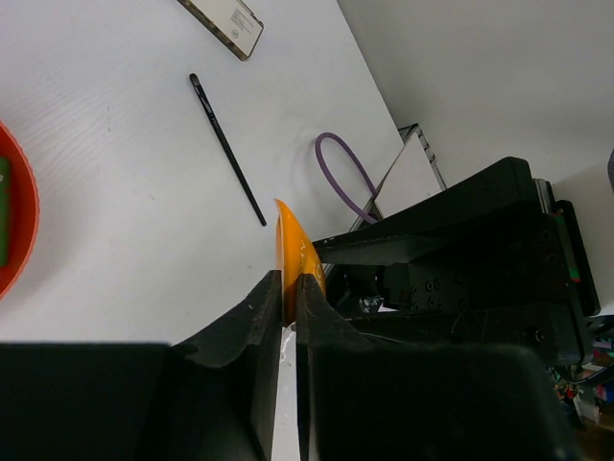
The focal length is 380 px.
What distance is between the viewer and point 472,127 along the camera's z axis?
25.45 inches

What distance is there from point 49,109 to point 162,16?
0.470 feet

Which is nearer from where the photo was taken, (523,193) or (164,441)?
(164,441)

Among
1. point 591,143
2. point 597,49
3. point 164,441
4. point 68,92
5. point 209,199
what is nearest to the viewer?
point 164,441

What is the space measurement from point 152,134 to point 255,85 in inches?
5.66

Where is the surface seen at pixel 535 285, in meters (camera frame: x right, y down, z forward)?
(0.097, 0.021, 0.155)

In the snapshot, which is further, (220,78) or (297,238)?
(220,78)

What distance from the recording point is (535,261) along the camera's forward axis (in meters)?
0.156

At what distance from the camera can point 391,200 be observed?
2.011 ft

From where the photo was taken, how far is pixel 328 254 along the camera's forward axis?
0.670 feet

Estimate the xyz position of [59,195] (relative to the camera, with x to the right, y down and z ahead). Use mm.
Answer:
(-194, -32, 295)

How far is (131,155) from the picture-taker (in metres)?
0.335

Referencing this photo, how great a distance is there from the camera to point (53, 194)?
0.959 feet

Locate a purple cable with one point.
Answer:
[329,179]

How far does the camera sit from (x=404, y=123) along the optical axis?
2.319 ft

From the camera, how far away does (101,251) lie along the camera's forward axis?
31.6cm

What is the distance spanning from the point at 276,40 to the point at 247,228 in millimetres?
233

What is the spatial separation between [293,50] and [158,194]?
0.260m
